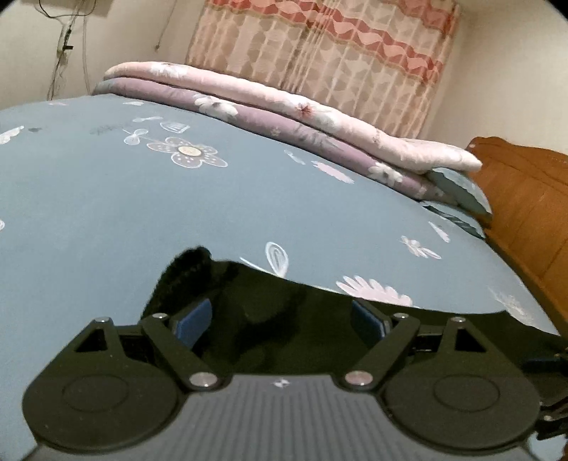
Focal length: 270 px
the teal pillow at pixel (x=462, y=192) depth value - 39.1 inches
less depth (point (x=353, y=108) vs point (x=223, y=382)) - Point (x=223, y=382)
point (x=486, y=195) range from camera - 44.2 inches
